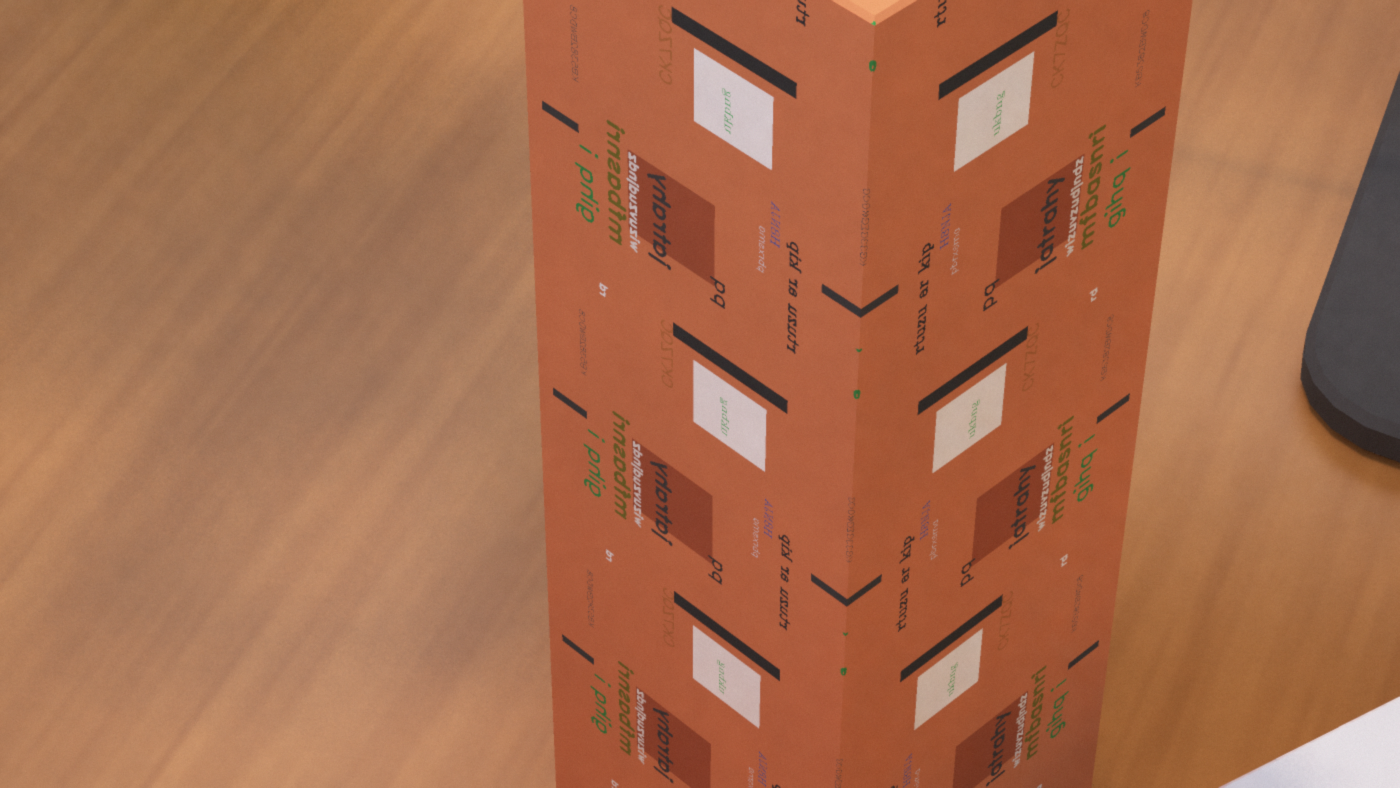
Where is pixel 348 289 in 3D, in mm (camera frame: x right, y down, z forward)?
(-76, -23, 706)

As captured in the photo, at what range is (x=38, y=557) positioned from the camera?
0.65 metres

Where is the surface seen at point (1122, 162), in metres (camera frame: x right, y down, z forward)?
(0.062, -0.034, 0.482)

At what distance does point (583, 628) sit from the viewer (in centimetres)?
55.5

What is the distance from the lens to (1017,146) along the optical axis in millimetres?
458

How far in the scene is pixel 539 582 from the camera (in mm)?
642

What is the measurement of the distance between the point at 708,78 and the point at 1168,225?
0.957ft

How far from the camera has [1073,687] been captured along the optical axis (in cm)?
56.4

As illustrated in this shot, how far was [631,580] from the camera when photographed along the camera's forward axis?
21.06 inches

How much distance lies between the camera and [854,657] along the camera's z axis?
0.50 m

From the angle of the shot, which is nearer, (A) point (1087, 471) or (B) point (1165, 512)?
(A) point (1087, 471)

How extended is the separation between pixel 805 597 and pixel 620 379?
0.146 ft

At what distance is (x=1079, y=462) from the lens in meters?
0.52

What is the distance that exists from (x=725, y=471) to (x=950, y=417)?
1.44 inches

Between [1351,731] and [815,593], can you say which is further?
[1351,731]

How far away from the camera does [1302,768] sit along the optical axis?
1.794 feet

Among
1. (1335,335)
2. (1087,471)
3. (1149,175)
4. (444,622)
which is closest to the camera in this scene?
(1149,175)

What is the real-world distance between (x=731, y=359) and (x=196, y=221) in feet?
0.89

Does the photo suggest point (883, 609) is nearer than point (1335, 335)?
Yes

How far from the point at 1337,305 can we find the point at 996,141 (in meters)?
0.25

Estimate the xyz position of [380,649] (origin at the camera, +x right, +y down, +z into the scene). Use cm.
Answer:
(-6.1, 4.9, 62.9)

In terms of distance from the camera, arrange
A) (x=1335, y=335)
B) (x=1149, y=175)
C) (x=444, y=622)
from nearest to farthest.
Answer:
(x=1149, y=175)
(x=444, y=622)
(x=1335, y=335)

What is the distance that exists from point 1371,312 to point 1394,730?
15.4cm
